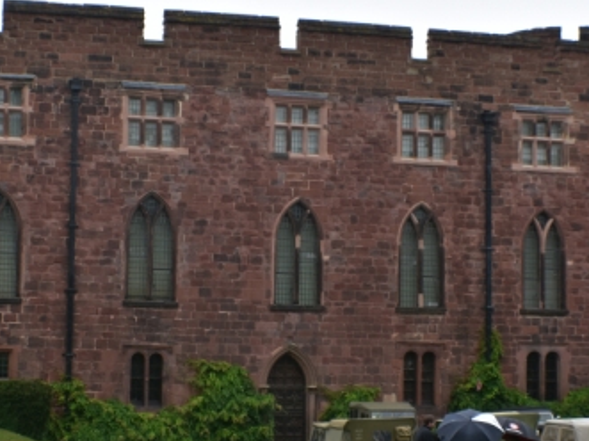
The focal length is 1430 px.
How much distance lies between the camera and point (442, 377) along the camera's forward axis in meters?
38.9

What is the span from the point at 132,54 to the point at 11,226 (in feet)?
18.0

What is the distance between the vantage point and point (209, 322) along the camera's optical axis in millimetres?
37089

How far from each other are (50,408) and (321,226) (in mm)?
8671

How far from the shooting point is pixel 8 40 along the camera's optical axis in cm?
3654

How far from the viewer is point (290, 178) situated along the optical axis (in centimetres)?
3808

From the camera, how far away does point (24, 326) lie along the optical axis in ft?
118

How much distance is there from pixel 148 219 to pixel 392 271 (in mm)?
6776

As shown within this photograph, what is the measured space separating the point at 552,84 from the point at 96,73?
1290cm

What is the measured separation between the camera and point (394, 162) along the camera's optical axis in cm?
3895

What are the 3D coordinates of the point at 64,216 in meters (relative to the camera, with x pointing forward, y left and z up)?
(36.49, 5.89, 0.12)

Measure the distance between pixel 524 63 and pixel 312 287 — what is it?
8886mm

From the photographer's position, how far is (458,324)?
129 feet

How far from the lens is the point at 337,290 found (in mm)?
38173

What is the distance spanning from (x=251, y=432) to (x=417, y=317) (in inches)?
231

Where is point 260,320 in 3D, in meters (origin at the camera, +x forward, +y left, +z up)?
(37.49, 0.89, -2.64)

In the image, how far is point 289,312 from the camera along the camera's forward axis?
3771cm

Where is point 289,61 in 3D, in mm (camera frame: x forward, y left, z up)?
(38351, 146, 4261)
